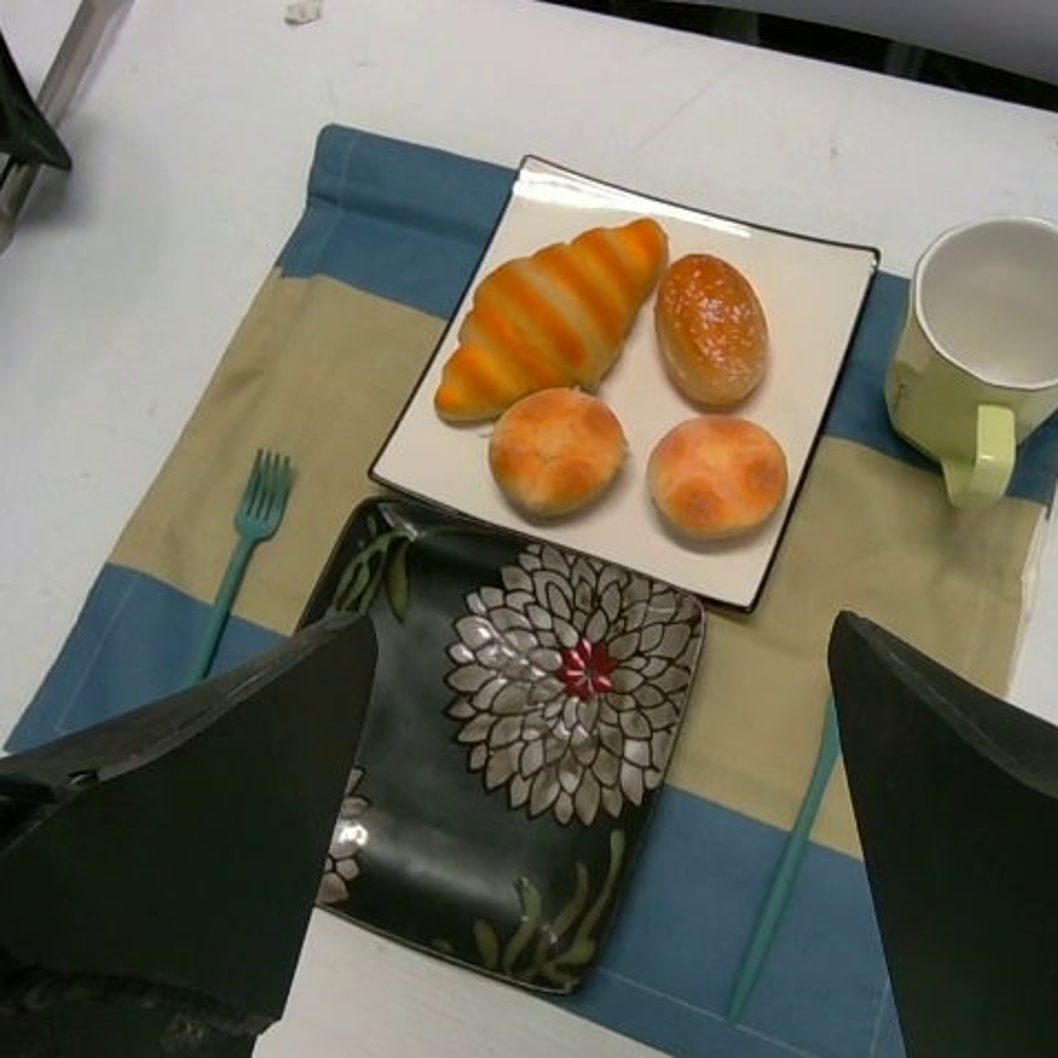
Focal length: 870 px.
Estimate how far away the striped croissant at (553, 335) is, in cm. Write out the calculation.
Real size ≈ 7.1 cm
Edge pixels: (532, 254), (567, 384)
Apparent size = sqrt((567 - 532)^2 + (384 - 254)^2) = 135 px
Distance from the camera = focal length * real size / apparent size = 870 * 7.1 / 135 = 45.8 cm
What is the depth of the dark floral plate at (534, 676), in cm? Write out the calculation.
Real size ≈ 19.2 cm
Edge pixels: (400, 940), (536, 542)
Apparent size = sqrt((536 - 400)^2 + (940 - 542)^2) = 421 px
Distance from the camera = focal length * real size / apparent size = 870 * 19.2 / 421 = 39.7 cm
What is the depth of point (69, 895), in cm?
6.9
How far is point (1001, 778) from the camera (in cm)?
8.5
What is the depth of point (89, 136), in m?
0.58
